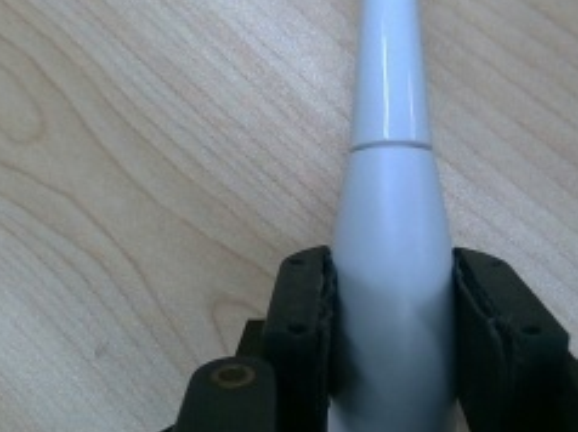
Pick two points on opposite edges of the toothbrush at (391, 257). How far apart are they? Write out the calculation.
True size ≈ 1.9 cm
Opposite edges: (333, 257), (450, 257)
Size in the image = 450 - 333 = 117 px
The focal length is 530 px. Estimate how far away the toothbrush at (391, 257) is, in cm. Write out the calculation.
Depth = focal length * true size / size in the image = 530 * 1.9 / 117 = 8.6 cm
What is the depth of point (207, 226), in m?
0.11
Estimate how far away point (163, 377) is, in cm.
11.4
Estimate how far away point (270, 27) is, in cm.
11.4
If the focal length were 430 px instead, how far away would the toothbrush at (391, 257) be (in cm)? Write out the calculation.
Depth = focal length * true size / size in the image = 430 * 1.9 / 117 = 7.0 cm
